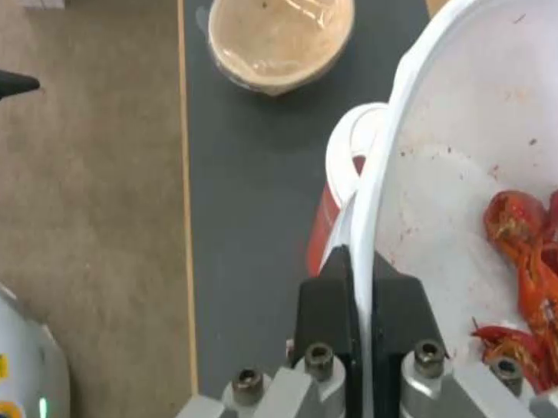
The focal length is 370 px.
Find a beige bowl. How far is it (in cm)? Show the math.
Pixel: (281, 22)
Endpoints: (209, 26), (352, 26)
Apparent span = 352 - 209 = 143 px
Physical span ≈ 18.3 cm
Distance = focal length × physical span / apparent span = 370 × 18.3 / 143 = 47.3 cm
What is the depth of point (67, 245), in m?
1.133
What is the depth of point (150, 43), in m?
1.408
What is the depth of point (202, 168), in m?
0.456
